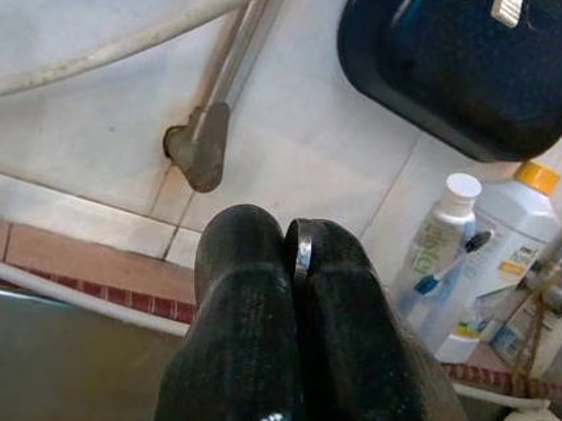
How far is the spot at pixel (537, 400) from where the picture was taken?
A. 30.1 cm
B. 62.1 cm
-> B
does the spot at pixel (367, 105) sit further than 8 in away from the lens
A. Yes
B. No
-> A
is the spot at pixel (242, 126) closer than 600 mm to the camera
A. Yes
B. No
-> A
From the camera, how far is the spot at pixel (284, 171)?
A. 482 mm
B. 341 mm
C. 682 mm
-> A
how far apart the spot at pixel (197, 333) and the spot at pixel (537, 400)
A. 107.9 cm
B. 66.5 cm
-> B
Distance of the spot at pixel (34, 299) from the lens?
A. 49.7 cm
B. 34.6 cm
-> B
